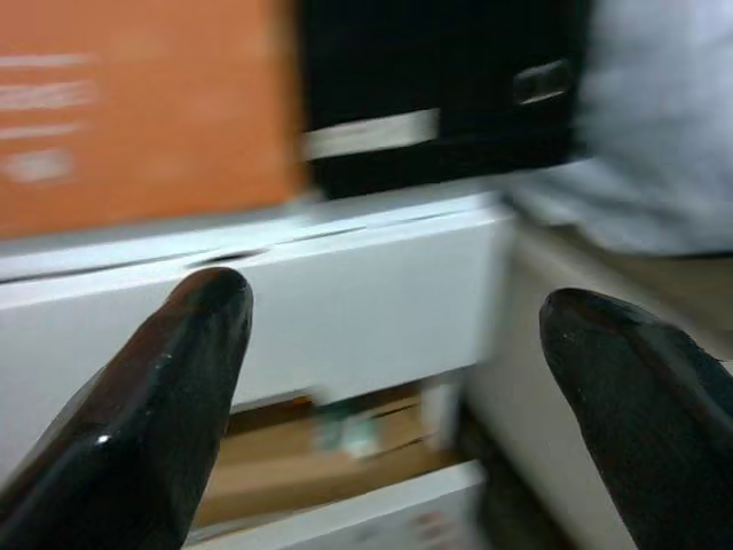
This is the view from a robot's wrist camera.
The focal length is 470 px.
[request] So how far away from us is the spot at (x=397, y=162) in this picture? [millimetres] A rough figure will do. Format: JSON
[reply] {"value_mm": 308}
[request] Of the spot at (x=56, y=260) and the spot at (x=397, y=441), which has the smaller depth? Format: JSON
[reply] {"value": "spot at (x=56, y=260)"}
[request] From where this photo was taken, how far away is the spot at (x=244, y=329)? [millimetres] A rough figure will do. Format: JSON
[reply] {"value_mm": 98}
